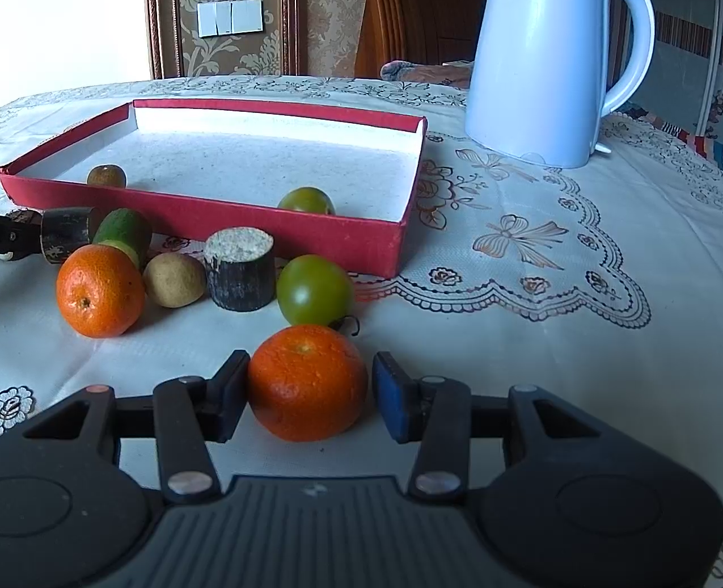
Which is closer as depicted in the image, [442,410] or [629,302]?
[442,410]

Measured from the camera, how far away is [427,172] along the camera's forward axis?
335mm

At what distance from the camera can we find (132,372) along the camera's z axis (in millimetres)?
159

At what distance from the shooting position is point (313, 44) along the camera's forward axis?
1.09 metres

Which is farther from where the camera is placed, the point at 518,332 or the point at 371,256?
the point at 371,256

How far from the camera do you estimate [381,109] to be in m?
0.47

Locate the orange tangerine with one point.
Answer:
(307,389)

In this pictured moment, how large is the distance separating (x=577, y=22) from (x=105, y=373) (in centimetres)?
45.4

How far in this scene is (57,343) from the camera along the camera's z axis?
0.532ft

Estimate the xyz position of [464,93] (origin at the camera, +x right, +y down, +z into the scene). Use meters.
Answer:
(0.168, -0.305, 0.593)

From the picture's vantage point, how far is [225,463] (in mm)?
133

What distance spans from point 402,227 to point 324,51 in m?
1.16

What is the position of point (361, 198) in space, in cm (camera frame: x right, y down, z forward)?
(0.0, -6.6, 28.8)

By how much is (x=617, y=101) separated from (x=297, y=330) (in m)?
0.44

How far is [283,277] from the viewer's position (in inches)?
7.12

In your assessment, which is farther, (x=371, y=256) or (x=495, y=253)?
(x=495, y=253)

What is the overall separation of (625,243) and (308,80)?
0.53 metres

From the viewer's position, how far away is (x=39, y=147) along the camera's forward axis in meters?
0.28
